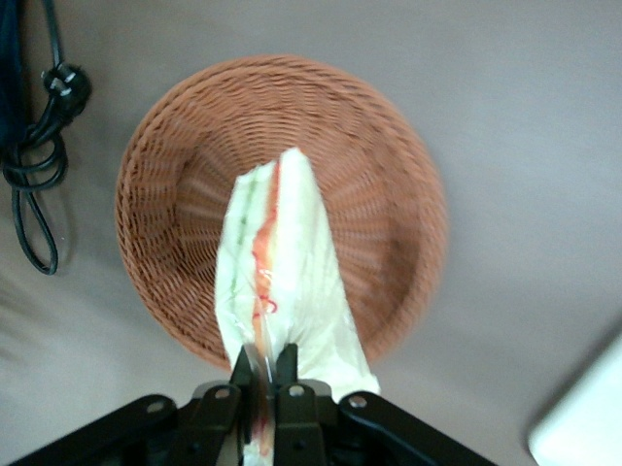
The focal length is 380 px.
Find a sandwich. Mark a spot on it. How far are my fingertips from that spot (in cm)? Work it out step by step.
Where the fingertips would meet: pixel (285, 358), depth ≈ 16.3 cm
Sandwich: pixel (282, 282), depth ≈ 16.2 cm
Forward = object depth - fingertip depth = 16.2 - 16.3 = -0.1 cm
Right of the fingertips ≈ -0.1 cm
Down from the fingertips ≈ -3.3 cm
Distance = √(forward² + right² + down²) = √((-0.1)² + (-0.1)² + (-3.3)²) = 3.3 cm
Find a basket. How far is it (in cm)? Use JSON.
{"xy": [379, 194], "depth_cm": 34.3}
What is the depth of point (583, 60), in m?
0.303
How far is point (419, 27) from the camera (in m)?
0.315
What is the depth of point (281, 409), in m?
0.107
